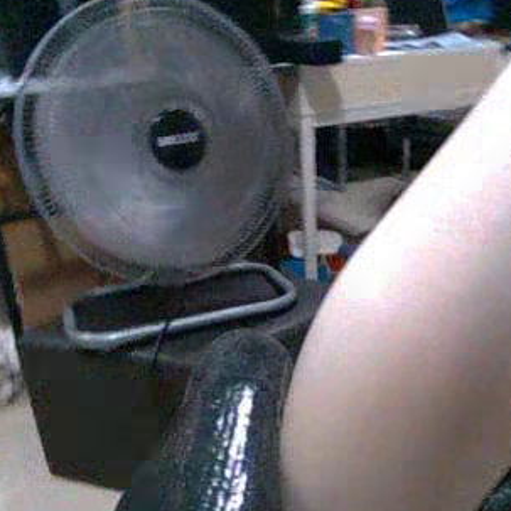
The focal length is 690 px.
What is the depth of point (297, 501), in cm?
6.6
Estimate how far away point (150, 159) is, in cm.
99.2
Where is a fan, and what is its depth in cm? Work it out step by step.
Position in the image: (149, 127)
Opposite edges: (28, 189), (284, 133)
Apparent span = √((284 - 28)² + (189 - 133)²) = 262 px
Actual span ≈ 39.4 cm
Depth = focal length × actual span / apparent span = 690 × 39.4 / 262 = 103.8 cm
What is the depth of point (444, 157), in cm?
6.3
